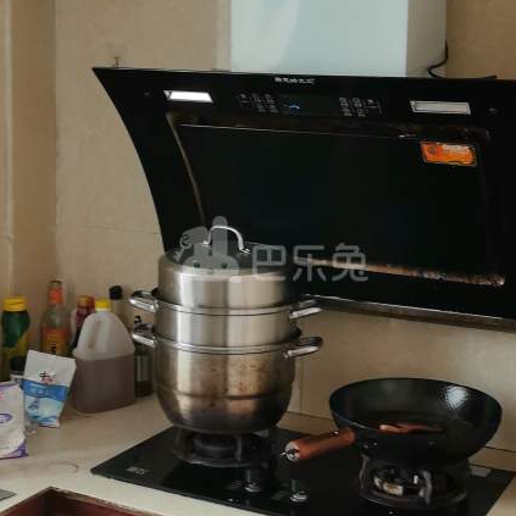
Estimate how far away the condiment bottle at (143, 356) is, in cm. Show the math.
Endpoints: (140, 315), (143, 397)
Real size ≈ 19.7 cm
Apparent size = √((143 - 140)² + (397 - 315)²) = 82 px
Focal length ≈ 1020 px
Distance = focal length × real size / apparent size = 1020 × 19.7 / 82 = 245.0 cm
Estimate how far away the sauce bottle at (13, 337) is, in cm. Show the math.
Endpoints: (15, 295), (15, 377)
Real size ≈ 19.2 cm
Apparent size = 377 - 295 = 82 px
Distance = focal length × real size / apparent size = 1020 × 19.2 / 82 = 238.8 cm
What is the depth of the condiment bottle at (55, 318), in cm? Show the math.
Endpoints: (60, 280), (54, 355)
Real size ≈ 18.1 cm
Apparent size = √((60 - 54)² + (355 - 280)²) = 75 px
Distance = focal length × real size / apparent size = 1020 × 18.1 / 75 = 246.2 cm
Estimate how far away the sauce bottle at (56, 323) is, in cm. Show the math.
Endpoints: (58, 280), (54, 355)
Real size ≈ 18.1 cm
Apparent size = √((58 - 54)² + (355 - 280)²) = 75 px
Distance = focal length × real size / apparent size = 1020 × 18.1 / 75 = 246.2 cm
